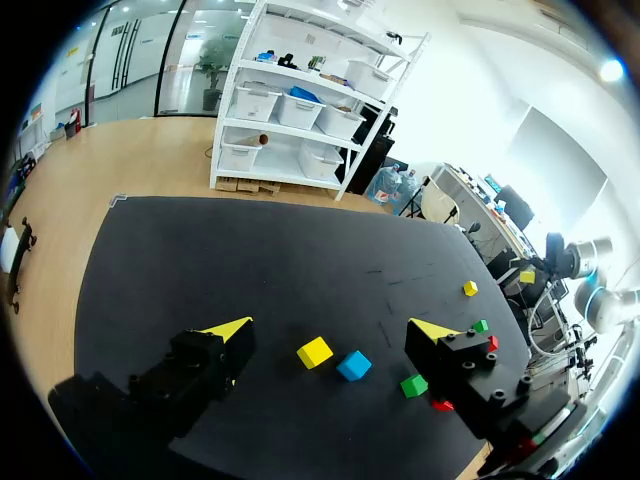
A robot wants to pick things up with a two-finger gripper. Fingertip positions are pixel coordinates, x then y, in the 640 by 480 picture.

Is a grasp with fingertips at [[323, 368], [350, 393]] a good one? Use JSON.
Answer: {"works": false, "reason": "misses"}

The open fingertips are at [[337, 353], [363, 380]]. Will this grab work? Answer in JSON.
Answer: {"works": true}

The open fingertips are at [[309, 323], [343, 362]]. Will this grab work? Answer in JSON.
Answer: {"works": false, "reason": "slips"}

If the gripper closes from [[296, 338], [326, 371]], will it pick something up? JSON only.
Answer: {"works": true}

